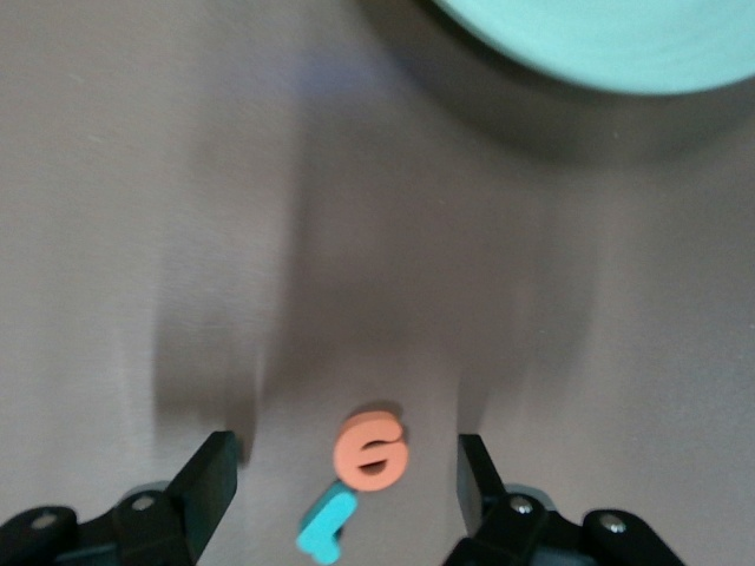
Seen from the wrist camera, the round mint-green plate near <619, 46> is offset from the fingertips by 3.4 inches to the right.
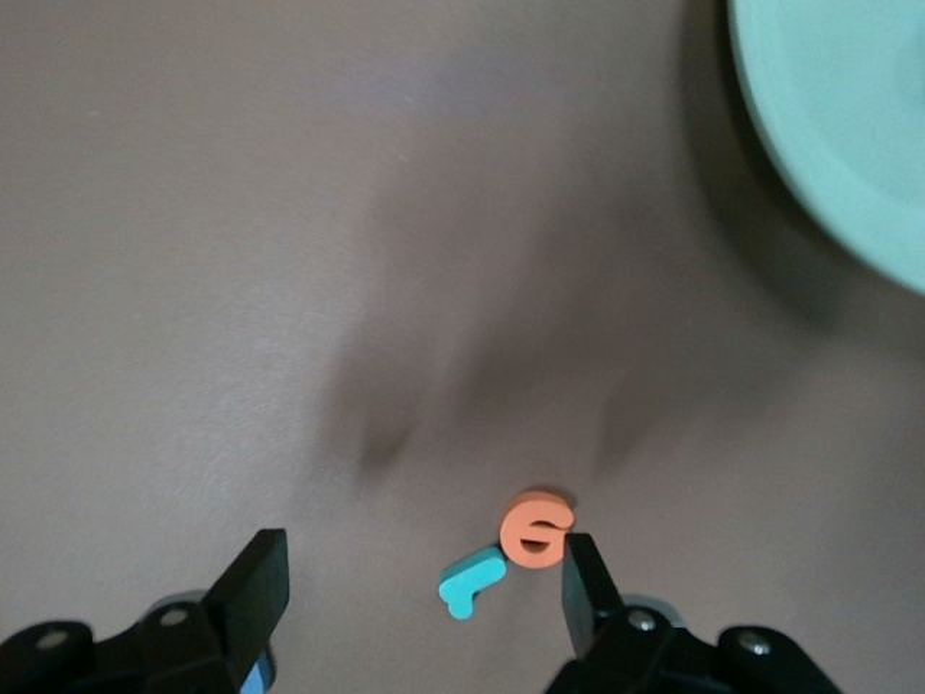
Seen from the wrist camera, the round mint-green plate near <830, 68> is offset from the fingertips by 4.9 inches to the right.
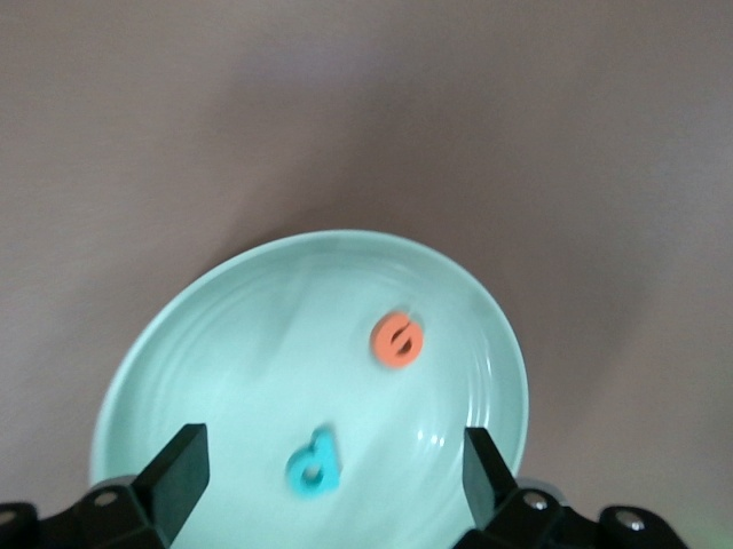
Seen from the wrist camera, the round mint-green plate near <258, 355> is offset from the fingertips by 1.6 inches to the left.
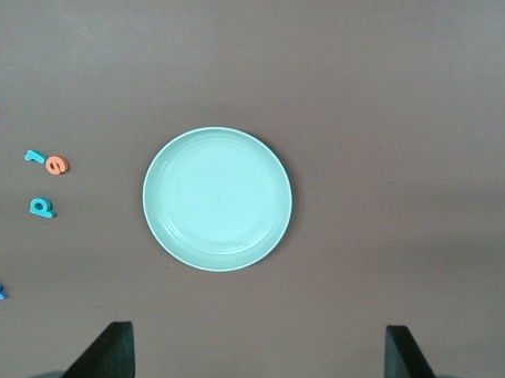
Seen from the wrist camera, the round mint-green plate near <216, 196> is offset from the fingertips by 3.5 inches to the left.
